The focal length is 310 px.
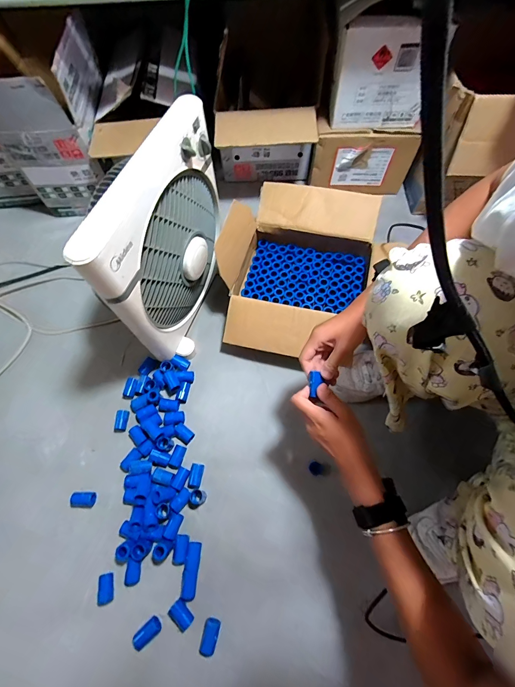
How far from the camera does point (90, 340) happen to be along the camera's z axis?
699mm

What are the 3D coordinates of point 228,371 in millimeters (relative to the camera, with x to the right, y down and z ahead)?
(-64, 61, 673)

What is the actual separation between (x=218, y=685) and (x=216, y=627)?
7.9 cm

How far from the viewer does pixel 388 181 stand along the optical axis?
84.4 cm

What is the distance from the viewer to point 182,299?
0.59 m

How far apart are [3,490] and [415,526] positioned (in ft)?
2.48

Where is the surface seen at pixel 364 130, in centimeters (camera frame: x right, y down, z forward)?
(25.3, -50.4, 72.7)

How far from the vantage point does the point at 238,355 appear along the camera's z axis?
0.69 m

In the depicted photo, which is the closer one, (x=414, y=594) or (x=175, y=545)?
(x=414, y=594)

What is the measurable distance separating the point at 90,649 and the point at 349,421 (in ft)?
1.83

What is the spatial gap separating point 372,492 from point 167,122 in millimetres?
555

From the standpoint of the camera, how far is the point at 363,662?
480mm

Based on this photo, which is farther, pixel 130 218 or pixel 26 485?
pixel 26 485

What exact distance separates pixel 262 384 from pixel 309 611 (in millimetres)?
394

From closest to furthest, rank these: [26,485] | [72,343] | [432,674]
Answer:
1. [432,674]
2. [26,485]
3. [72,343]

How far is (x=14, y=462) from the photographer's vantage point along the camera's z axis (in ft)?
2.00

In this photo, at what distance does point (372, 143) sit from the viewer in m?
0.74

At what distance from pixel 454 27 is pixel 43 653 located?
1.29 meters

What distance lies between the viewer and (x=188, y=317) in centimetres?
65.5

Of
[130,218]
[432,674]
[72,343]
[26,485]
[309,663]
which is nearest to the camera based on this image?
[432,674]

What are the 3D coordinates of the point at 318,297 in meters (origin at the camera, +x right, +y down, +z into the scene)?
(0.138, -0.104, 0.697)

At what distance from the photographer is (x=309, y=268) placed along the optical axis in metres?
0.73

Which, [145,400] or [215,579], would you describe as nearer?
[215,579]
